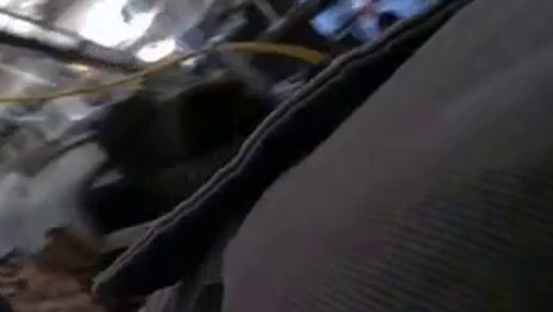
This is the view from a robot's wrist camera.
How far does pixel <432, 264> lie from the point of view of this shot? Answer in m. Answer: about 0.066 meters
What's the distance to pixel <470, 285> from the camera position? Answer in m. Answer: about 0.064 meters
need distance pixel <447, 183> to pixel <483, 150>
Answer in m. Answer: about 0.005 meters
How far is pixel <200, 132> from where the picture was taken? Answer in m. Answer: about 0.373 meters
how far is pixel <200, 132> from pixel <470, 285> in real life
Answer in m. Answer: about 0.318 meters
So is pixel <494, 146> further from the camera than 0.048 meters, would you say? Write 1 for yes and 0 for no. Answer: 1
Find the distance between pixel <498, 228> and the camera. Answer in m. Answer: about 0.065 meters
